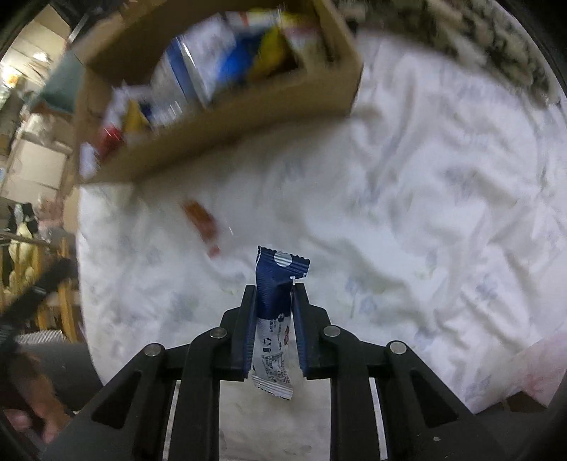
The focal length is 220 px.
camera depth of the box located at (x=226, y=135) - 7.0 in
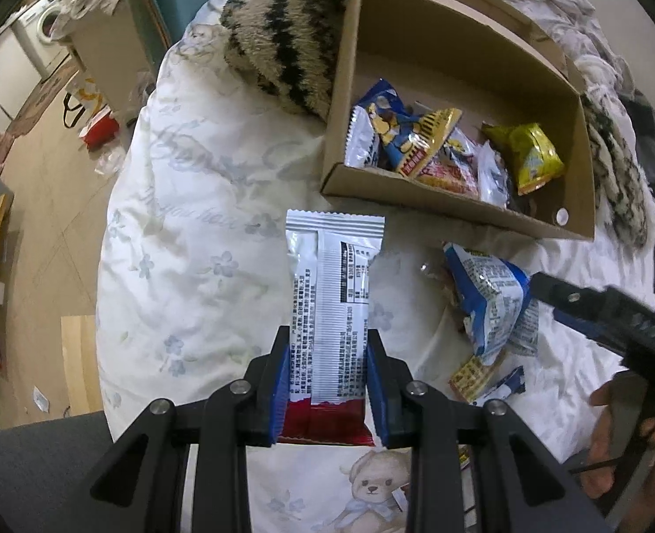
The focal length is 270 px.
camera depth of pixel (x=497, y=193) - 8.2 in
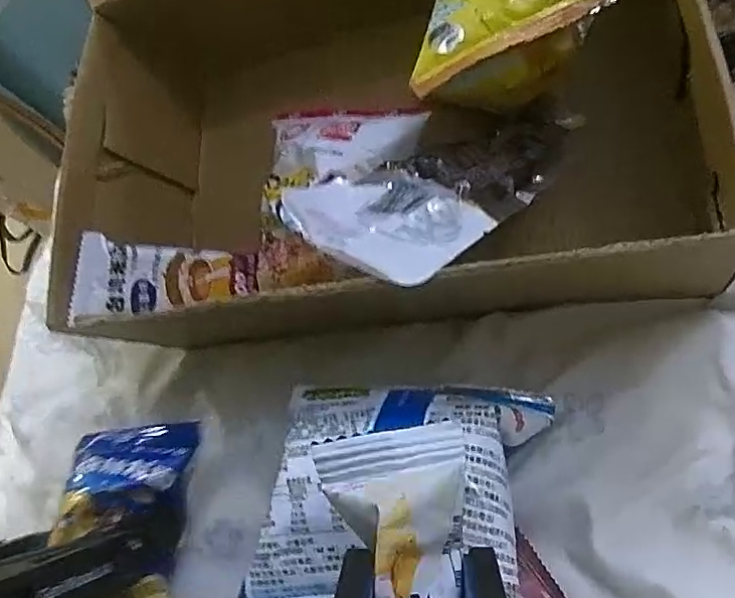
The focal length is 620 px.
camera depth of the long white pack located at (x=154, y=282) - 11.2 in
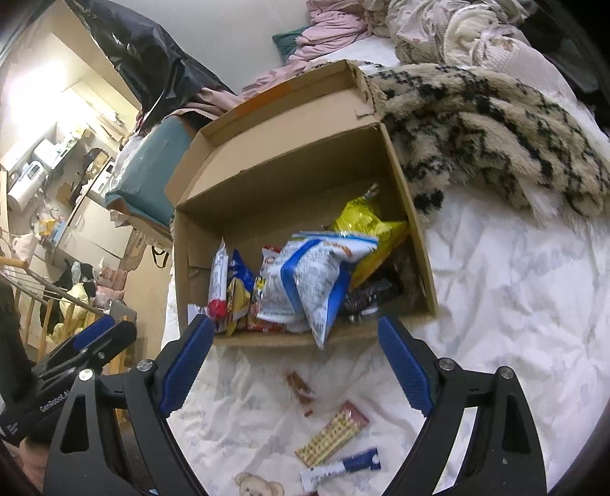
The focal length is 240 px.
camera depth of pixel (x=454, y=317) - 7.7 in
